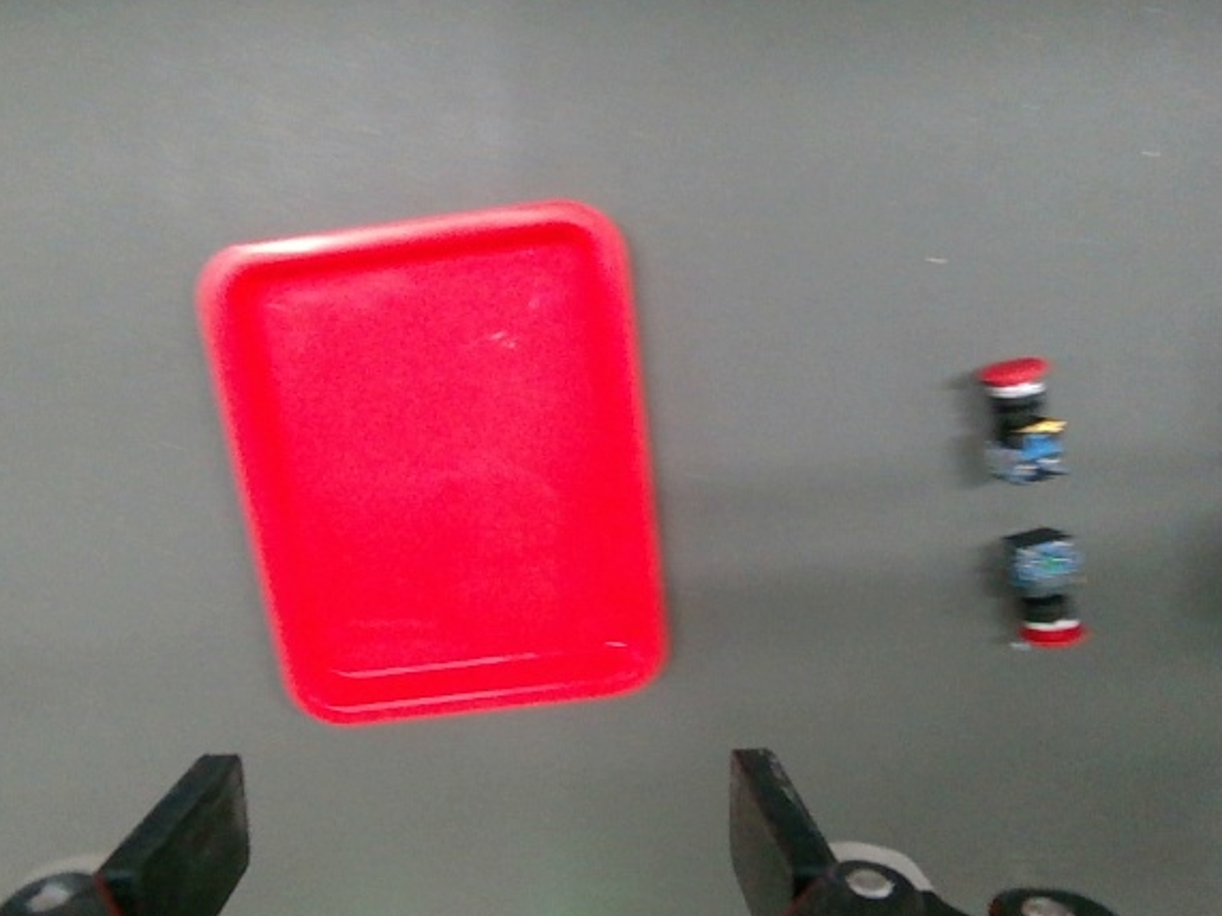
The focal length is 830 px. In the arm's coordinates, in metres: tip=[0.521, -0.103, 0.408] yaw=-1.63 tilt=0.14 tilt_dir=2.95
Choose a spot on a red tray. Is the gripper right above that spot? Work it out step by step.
Red tray: at (431, 388)
Where the gripper would land: (539, 450)
Gap right in the picture ≈ -0.073 m
Gap up in the picture ≈ 0.043 m
Picture right, in the arm's axes = (cos(yaw), sin(yaw)) = (cos(-1.63), sin(-1.63)) = (-0.059, -0.998)
Picture up, in the arm's axes = (-sin(yaw), cos(yaw)) = (0.998, -0.059)
Move = gap right × picture right + gap up × picture up = -0.073 × (-0.059, -0.998) + 0.043 × (0.998, -0.059) = (0.047, 0.070) m
Goal = tip + move = (0.521, -0.103) + (0.047, 0.070) = (0.568, -0.033) m
Distance to move = √(0.047² + 0.070²) = 0.084 m
Lined up (within 0.02 m)? 0.084 ≥ 0.02, so no
